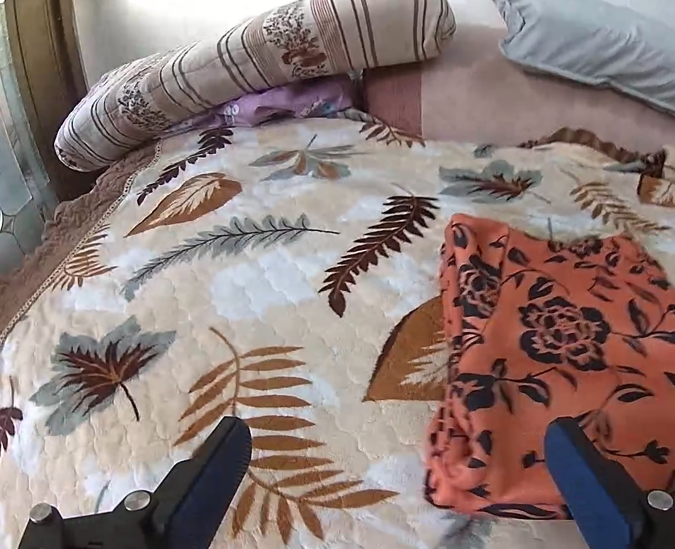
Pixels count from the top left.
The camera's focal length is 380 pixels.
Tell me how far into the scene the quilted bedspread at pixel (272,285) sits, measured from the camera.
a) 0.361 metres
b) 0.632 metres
a) 0.361 metres

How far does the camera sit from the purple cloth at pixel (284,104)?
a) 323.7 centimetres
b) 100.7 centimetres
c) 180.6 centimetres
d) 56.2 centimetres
d) 56.2 centimetres

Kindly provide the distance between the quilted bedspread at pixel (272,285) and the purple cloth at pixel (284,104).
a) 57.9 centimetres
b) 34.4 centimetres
b) 34.4 centimetres

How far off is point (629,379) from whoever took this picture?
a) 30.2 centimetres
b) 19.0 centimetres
b) 19.0 centimetres

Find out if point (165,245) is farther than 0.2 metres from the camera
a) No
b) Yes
b) Yes

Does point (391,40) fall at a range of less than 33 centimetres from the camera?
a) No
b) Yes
a) No

